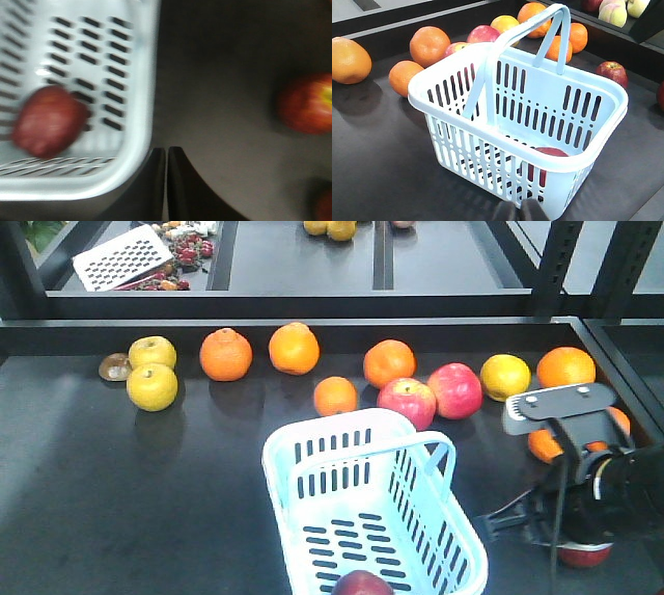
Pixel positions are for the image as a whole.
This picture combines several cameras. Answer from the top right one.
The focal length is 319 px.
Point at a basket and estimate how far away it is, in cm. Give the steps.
Position in the image: (468, 152)
Opposite edges: (446, 168), (609, 80)
Apparent span = √((609 - 446)² + (168 - 80)²) = 185 px
Real span ≈ 28.0 cm
Distance from the camera = focal length · real span / apparent span = 319 · 28.0 / 185 = 48.3 cm
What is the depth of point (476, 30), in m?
0.703
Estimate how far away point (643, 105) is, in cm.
67.6
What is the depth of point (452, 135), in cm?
44.2
